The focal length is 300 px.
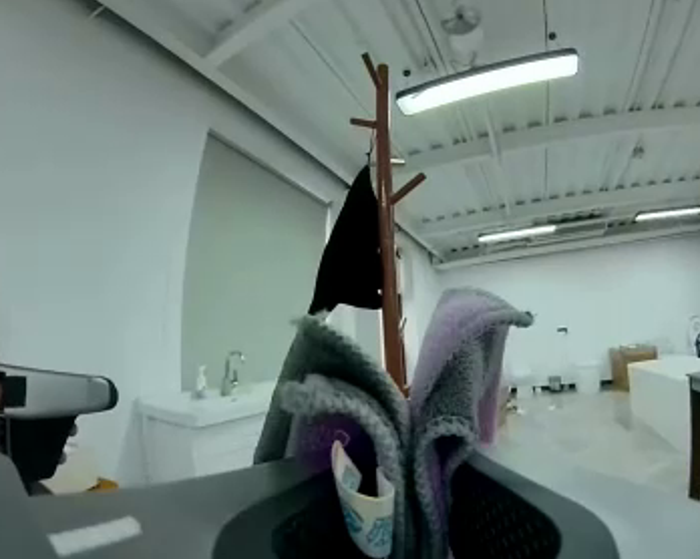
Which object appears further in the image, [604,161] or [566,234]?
[566,234]

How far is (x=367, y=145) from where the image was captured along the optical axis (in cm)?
279.9

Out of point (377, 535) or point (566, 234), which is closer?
point (377, 535)

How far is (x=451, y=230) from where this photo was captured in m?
4.21

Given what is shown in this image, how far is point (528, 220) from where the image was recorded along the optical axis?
3.80 meters

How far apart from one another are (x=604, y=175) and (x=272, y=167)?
145.83 inches

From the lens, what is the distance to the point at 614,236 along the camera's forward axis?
11.423ft

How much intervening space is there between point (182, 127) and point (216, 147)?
31.3 cm

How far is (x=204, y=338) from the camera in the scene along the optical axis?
175.5 centimetres

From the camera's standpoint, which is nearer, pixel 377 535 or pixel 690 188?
pixel 377 535

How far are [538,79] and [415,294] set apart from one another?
10.794ft

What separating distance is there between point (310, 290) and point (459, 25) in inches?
89.09

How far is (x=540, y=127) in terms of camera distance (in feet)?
7.28

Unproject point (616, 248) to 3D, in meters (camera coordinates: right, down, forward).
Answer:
(4.033, -0.536, 3.517)

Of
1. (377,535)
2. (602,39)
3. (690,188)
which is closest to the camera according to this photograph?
(377,535)

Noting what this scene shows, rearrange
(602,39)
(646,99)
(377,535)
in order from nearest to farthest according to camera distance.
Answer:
(377,535), (602,39), (646,99)

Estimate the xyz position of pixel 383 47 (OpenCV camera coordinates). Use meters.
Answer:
(0.145, -1.524, 1.733)

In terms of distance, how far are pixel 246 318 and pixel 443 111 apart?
7.239ft

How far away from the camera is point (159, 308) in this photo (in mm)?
1523

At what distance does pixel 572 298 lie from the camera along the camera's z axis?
3.83 metres

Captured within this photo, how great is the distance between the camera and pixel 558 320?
3.91 meters

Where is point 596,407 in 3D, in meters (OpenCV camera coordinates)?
(2.943, 1.599, 2.742)

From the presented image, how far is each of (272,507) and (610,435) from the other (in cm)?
317.7
